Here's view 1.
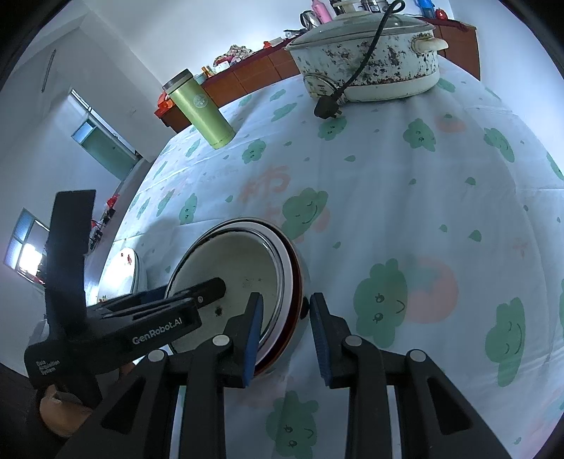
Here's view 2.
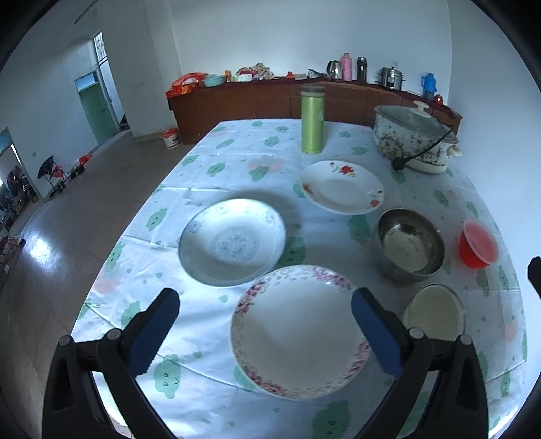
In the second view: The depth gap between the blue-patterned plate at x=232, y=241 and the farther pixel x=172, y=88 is 1667 millimeters.
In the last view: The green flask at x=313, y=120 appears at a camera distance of 464 millimeters.
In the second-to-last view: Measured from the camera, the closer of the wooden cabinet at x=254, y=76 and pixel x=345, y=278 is pixel x=345, y=278.
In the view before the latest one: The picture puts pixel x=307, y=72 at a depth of 283 millimeters.
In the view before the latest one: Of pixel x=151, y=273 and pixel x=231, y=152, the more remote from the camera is pixel x=231, y=152.
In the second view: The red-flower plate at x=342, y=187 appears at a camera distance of 422 millimeters.
